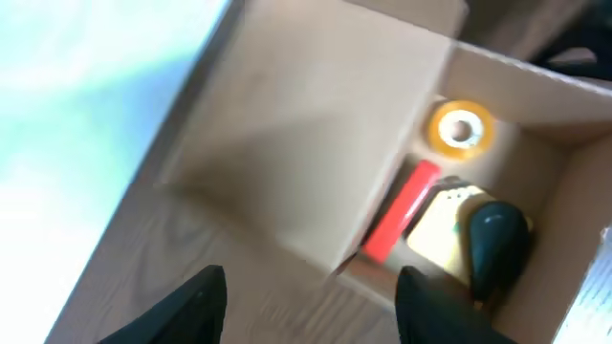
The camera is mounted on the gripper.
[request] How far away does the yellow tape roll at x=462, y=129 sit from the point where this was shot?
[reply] The camera is 295 mm from the yellow tape roll at x=462, y=129.
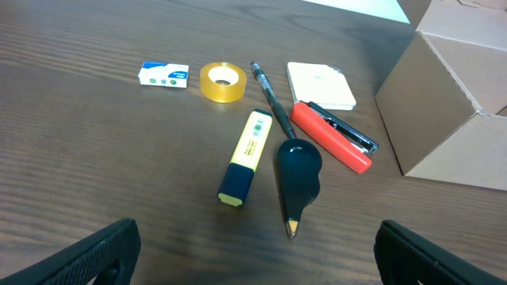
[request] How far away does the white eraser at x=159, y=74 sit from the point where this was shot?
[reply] The camera is 293 mm from the white eraser at x=159, y=74.
